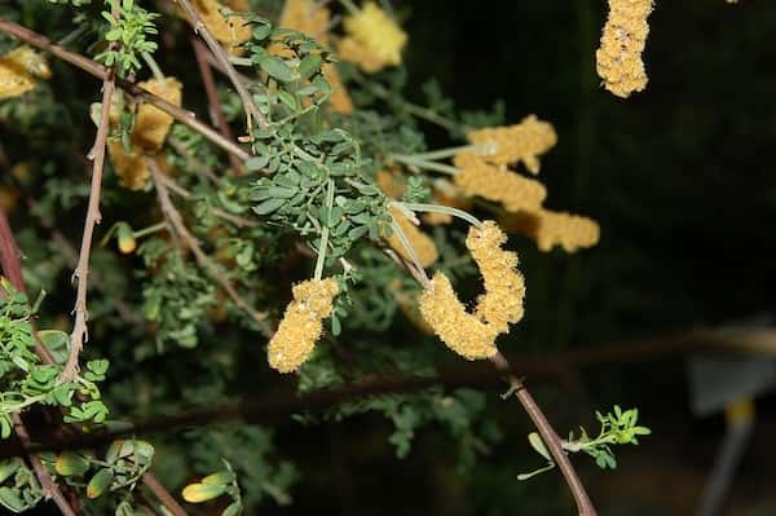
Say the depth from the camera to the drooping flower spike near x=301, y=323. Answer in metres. 0.433
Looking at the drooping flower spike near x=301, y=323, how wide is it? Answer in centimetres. 1.0
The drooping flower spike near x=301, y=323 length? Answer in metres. 0.026
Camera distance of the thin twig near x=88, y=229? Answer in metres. 0.452
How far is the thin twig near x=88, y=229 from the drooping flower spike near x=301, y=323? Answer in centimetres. 6.5
